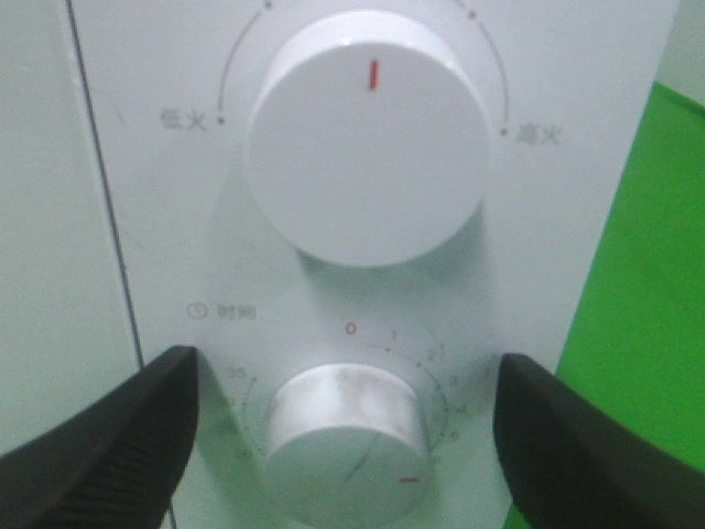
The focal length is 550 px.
distance from camera to the timer knob at 351,435?
It's roughly 113 millimeters from the lens.
Judge whether the point at 69,287 lies more than 270 millimeters away from the camera.
no
From the camera's point of view, is the point at 188,266 more than 200 millimeters away?
no
How much farther from the camera is the point at 455,396 than the point at 637,498?
Around 59 millimeters deeper.
how far away is the point at 335,368 from the camera in this shot
Its depth is about 123 millimeters.
Estimate the true distance between the point at 335,368 and the timer knob at 351,435.
15 millimeters
Determine the distance from the point at 635,43 to the point at 69,287.
roughly 115 millimeters
